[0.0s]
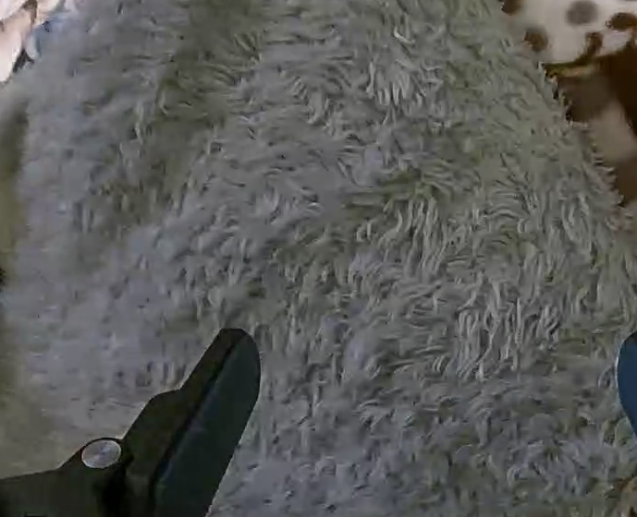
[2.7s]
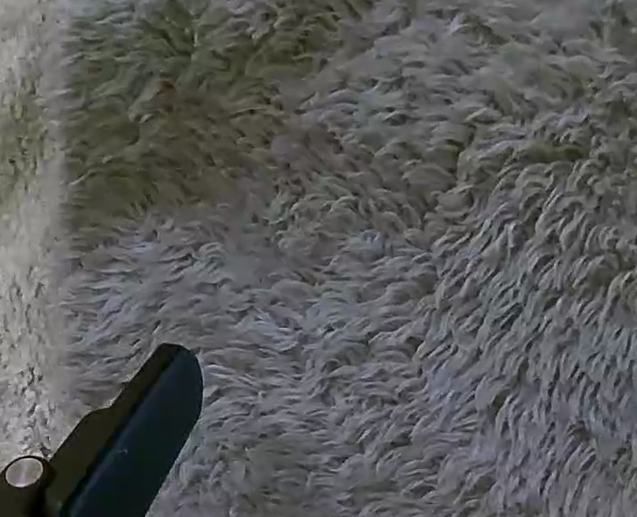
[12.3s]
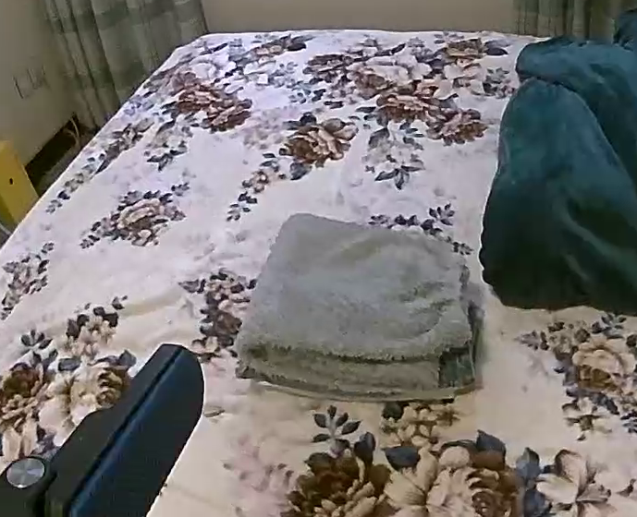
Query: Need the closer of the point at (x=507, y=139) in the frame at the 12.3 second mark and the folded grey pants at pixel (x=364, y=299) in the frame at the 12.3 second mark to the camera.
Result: the folded grey pants at pixel (x=364, y=299) in the frame at the 12.3 second mark
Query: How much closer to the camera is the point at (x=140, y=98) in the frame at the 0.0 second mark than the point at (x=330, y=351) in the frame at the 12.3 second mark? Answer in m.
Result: 0.504 m
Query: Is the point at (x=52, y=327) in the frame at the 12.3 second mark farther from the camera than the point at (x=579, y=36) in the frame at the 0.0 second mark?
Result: yep
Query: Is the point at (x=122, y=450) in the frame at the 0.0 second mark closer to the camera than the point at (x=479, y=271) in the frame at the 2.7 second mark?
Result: yep
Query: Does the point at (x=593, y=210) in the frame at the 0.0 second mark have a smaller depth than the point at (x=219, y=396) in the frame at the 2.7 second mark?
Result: yep
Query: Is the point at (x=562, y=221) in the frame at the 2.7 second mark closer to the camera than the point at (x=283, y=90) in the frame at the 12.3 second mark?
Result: yep
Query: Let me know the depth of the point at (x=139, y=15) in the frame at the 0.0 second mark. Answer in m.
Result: 0.200 m
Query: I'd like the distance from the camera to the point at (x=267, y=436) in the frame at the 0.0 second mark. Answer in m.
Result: 0.167 m
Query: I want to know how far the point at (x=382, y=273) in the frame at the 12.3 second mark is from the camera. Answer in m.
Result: 0.763 m
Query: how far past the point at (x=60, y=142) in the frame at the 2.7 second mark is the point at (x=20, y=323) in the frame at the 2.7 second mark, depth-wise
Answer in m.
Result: 0.040 m
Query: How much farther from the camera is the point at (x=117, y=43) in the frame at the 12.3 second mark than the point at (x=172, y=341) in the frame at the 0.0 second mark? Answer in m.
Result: 1.819 m
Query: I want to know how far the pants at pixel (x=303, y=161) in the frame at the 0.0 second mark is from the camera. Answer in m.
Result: 0.166 m
